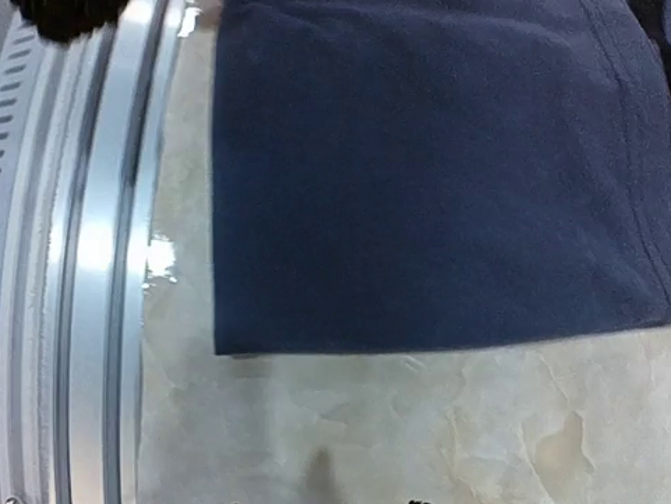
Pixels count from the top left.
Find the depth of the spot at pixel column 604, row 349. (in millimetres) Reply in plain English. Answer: Around 189 mm.
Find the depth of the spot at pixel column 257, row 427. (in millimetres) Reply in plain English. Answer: Around 191 mm.
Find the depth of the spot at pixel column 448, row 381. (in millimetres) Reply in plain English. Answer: Around 191 mm.
